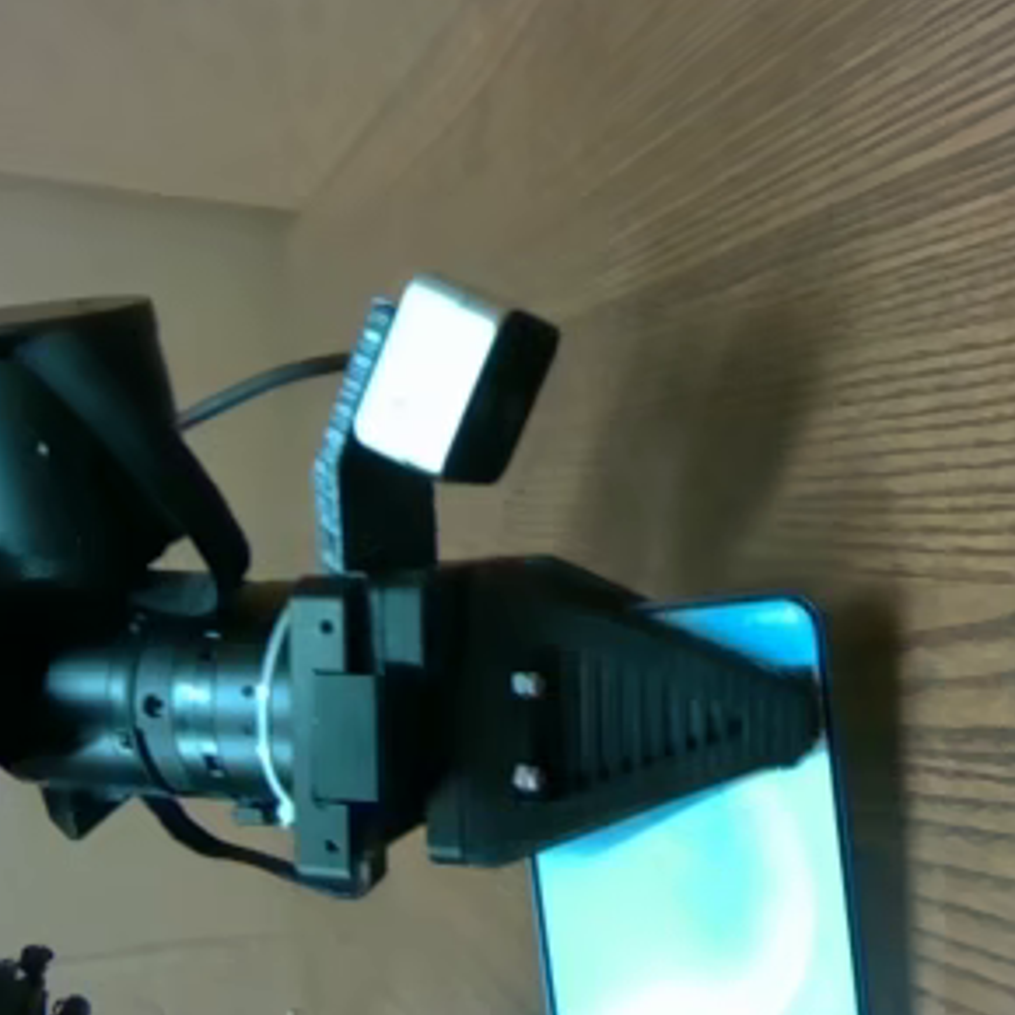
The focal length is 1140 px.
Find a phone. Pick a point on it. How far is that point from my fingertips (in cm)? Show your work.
Where the fingertips would meet: pixel (597, 1013), depth ≈ 9.5 cm
Phone: pixel (698, 950), depth ≈ 26.4 cm
Forward = object depth - fingertip depth = 26.4 - 9.5 = 16.9 cm
Right of the fingertips ≈ 2.3 cm
Down from the fingertips ≈ 4.7 cm
Total distance = √(forward² + right² + down²) = √(16.9² + 2.3² + 4.7²) = 17.7 cm
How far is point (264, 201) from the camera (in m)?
0.86
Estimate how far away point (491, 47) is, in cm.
48.7
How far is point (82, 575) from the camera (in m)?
0.26
